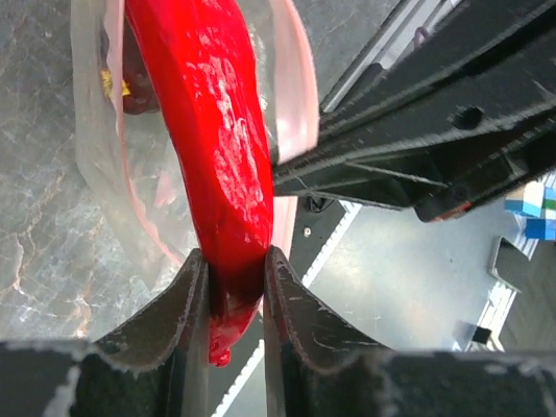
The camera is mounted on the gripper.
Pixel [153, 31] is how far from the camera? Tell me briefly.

The range from the camera to pixel [153, 31] is 109 mm.

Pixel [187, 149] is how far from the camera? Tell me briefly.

The range from the camera to pixel [187, 149] is 115 mm.

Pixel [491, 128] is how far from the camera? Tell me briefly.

The range from the camera to pixel [491, 128] is 155 mm.

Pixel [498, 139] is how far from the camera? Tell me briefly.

The range from the camera to pixel [498, 139] is 172 mm.

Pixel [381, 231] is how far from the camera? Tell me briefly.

The range from the camera to pixel [381, 231] is 608 mm.

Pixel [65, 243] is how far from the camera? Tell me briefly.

The range from the camera to pixel [65, 243] is 341 mm.

